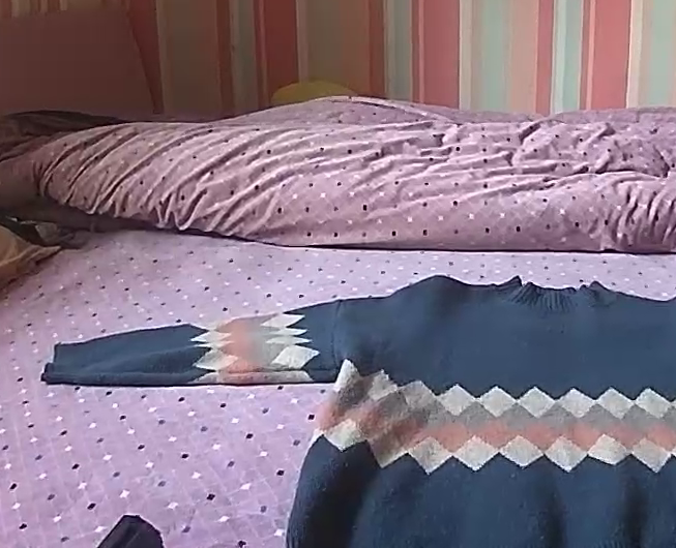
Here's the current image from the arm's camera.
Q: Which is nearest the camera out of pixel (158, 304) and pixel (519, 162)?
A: pixel (158, 304)
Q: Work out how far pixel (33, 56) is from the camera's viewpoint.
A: 65.9in
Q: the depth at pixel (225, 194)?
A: 47.2in
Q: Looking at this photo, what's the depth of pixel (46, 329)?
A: 37.1in
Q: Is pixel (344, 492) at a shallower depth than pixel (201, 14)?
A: yes
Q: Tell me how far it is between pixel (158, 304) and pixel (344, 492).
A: 22.6in
